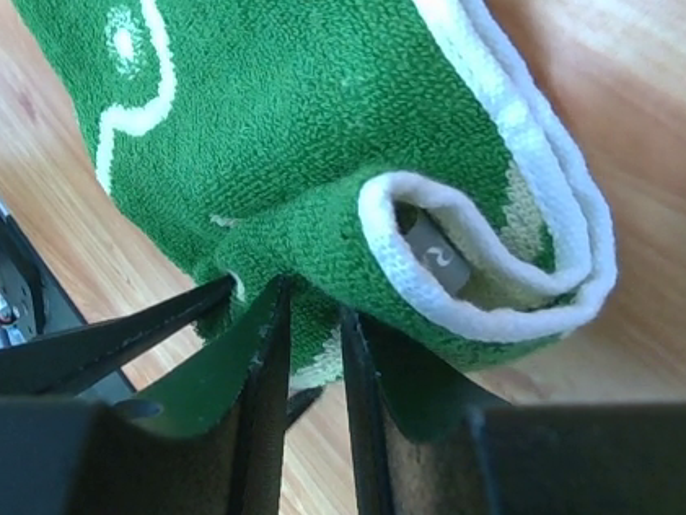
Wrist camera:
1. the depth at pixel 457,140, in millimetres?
111 millimetres.
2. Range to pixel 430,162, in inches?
5 inches.
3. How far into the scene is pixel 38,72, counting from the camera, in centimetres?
27 centimetres.
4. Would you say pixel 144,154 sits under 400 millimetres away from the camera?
Yes.
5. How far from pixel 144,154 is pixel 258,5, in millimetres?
66 millimetres.
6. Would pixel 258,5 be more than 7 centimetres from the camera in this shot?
Yes.
